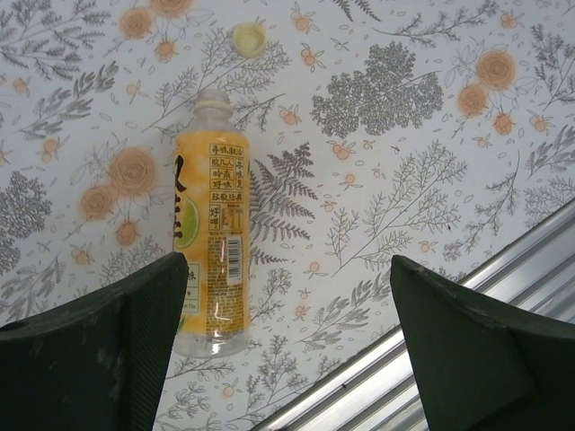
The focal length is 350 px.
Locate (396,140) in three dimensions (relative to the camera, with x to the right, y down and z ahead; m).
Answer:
(0.108, -0.073, 0.337)

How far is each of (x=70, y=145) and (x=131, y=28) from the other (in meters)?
0.125

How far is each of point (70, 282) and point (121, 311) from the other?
0.274 m

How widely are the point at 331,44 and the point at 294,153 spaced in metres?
0.113

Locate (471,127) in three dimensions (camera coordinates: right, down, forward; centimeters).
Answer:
(18.3, -8.7, 34.2)

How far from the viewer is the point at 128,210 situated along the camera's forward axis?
319 mm

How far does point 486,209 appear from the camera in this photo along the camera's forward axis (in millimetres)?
338

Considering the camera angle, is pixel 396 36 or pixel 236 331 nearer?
pixel 236 331

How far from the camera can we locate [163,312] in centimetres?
11.2

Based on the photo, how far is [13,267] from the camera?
310mm

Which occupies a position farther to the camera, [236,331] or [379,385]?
[379,385]

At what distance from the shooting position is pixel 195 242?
26.0cm

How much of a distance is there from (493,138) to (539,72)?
0.085m

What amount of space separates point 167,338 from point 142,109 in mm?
268

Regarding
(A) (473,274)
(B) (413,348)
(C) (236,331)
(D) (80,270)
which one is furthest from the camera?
(A) (473,274)

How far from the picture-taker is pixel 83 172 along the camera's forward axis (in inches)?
12.54

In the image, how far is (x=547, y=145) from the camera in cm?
34.6

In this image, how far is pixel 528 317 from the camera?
0.080 metres

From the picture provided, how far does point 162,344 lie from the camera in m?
0.112

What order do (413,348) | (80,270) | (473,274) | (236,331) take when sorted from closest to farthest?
(413,348) → (236,331) → (80,270) → (473,274)

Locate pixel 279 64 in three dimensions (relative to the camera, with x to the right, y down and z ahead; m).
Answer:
(-0.004, -0.145, 0.335)

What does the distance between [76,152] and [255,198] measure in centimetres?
16.9

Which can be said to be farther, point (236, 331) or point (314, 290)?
point (314, 290)
